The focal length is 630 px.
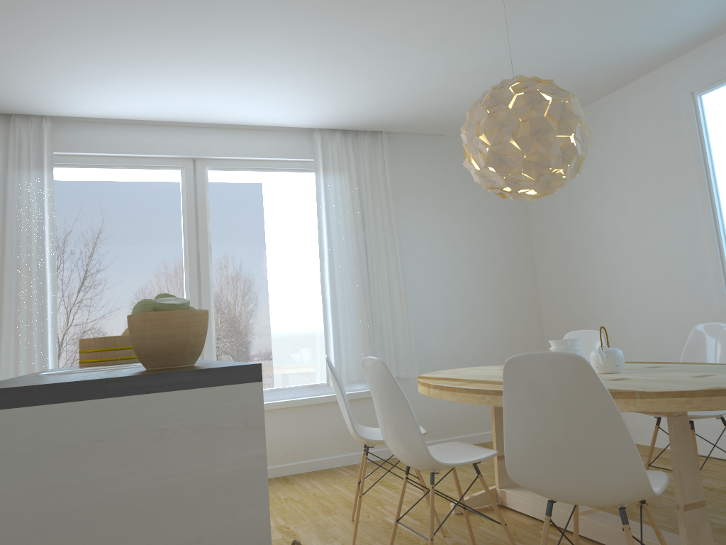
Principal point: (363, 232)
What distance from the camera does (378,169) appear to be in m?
5.40

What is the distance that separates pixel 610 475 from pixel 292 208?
12.3 ft

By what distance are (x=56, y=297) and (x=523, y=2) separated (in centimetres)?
356

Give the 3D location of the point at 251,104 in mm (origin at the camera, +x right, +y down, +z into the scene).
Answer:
(-812, -932, 4566)

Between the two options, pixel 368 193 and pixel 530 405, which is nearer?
pixel 530 405

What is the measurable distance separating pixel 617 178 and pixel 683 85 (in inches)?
33.5

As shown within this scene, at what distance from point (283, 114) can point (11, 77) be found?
1831mm

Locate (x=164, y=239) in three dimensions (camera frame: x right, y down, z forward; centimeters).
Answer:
(-151, 5, 478)

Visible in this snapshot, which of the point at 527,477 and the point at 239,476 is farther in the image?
the point at 527,477

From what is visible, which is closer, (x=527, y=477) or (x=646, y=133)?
(x=527, y=477)

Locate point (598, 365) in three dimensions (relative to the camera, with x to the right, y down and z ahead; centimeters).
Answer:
(107, 60, 284)

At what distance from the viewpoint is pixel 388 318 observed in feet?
16.8

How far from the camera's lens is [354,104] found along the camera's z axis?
4.74 m

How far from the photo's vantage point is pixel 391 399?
249cm

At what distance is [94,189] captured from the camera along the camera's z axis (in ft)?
15.3

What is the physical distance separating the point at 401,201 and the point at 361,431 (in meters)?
2.48

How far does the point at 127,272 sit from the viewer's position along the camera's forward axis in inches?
183

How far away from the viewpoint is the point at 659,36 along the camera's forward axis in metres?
4.00

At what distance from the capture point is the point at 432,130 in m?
5.52

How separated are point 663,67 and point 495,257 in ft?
6.88

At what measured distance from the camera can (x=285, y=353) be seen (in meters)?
4.96

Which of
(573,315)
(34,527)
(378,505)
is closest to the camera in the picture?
(34,527)

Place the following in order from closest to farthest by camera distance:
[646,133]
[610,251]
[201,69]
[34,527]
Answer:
[34,527] < [201,69] < [646,133] < [610,251]
